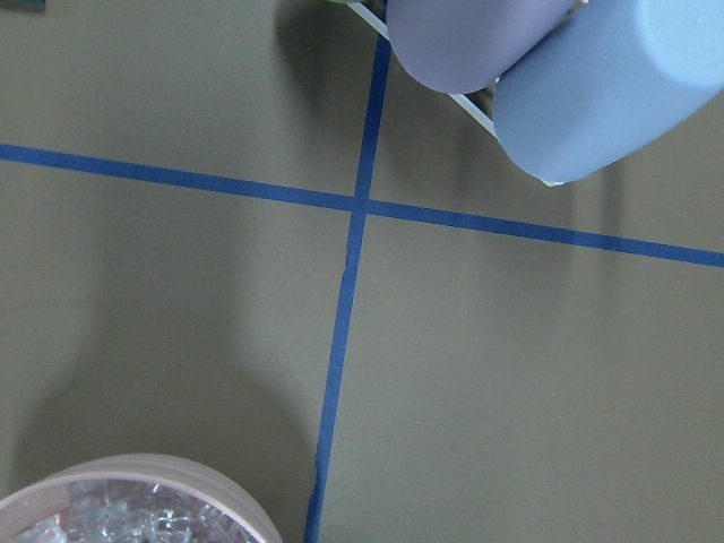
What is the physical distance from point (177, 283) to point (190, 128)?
4.04 inches

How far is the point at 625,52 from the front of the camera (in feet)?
0.676

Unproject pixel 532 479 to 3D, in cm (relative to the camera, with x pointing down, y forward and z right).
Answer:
(15.1, 37.8, 12.2)

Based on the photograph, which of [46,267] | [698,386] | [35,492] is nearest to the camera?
[35,492]

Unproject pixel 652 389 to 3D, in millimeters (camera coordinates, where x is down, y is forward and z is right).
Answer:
(87, 380, 210)

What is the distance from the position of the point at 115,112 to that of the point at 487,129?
0.805 ft

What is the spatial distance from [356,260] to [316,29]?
0.155 metres

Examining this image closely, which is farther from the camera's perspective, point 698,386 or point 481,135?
point 698,386

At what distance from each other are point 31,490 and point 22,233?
0.166 meters

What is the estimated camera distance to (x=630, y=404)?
1.244ft

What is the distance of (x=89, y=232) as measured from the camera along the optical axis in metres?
0.343

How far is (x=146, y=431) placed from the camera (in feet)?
1.163

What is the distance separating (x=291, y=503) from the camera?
36.6 centimetres

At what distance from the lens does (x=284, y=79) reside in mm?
345

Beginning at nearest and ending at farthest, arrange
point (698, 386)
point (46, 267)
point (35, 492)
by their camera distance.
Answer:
1. point (35, 492)
2. point (46, 267)
3. point (698, 386)

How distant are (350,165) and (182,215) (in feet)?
0.381

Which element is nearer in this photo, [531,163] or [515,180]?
[531,163]

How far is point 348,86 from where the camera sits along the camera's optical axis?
0.348 metres

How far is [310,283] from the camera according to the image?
1.168 feet

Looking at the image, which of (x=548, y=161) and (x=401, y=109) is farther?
(x=401, y=109)

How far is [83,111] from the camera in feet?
1.105

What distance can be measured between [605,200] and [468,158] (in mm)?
102

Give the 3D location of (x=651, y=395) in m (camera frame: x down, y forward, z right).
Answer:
(0.091, 0.380, 0.209)
